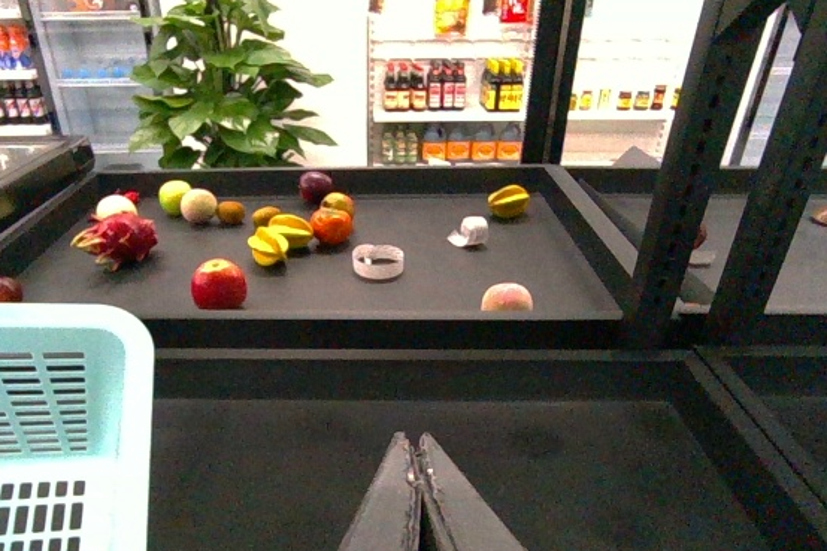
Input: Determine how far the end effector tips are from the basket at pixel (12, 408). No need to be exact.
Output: Around 0.43m.
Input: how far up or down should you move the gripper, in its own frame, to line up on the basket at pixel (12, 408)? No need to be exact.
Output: Down: 0.21m.
